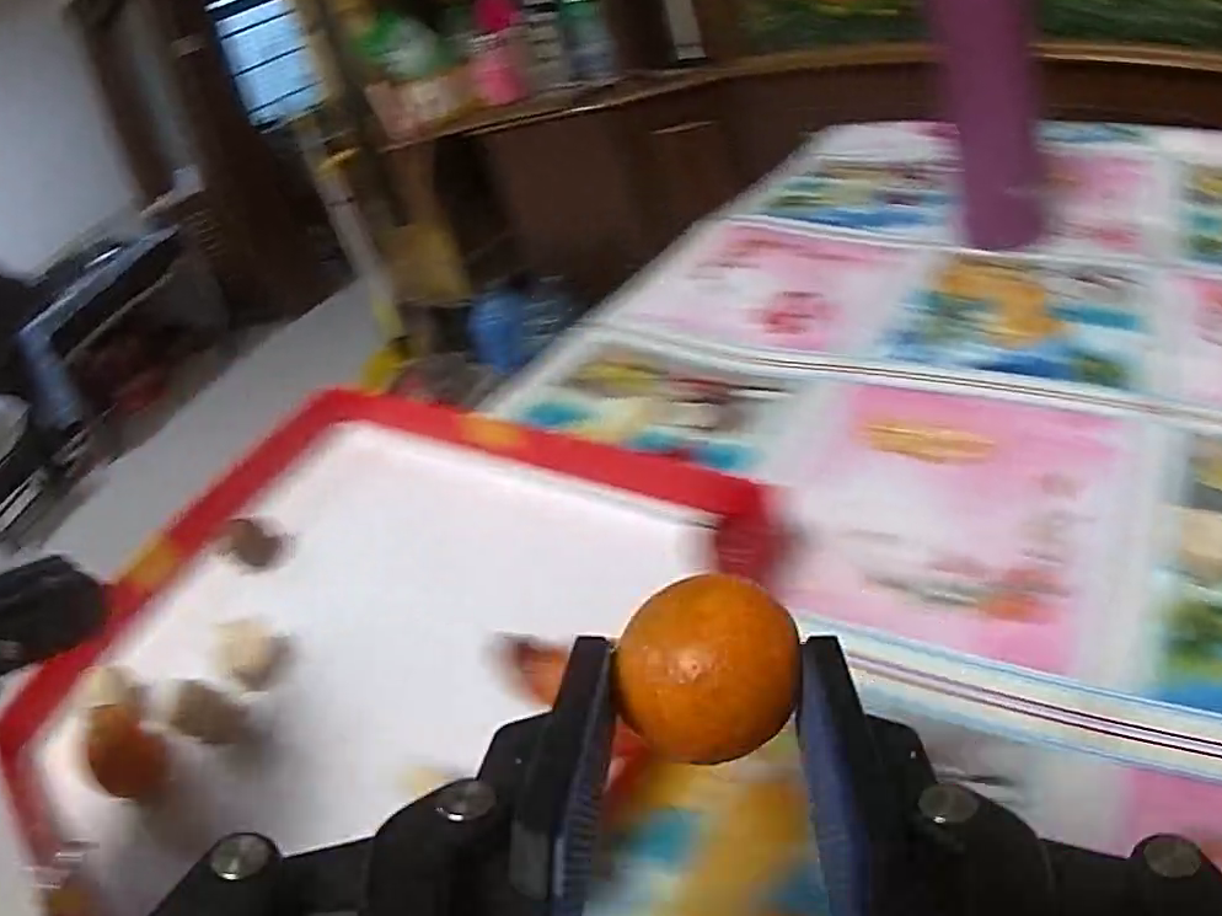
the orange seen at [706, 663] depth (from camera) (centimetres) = 11
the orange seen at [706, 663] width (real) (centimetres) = 3
